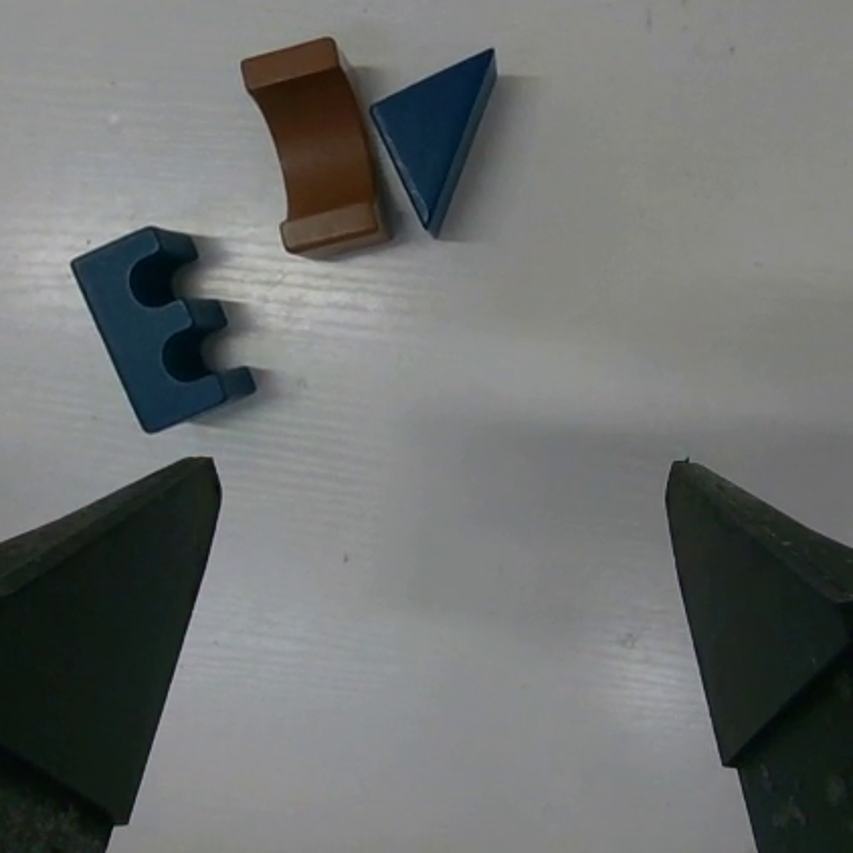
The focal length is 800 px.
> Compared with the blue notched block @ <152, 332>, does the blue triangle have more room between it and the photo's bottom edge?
yes
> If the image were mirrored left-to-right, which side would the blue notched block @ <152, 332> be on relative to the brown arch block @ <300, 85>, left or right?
right
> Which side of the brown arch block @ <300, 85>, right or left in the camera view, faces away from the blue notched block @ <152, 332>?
right
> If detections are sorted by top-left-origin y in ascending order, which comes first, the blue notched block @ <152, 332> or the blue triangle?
the blue triangle
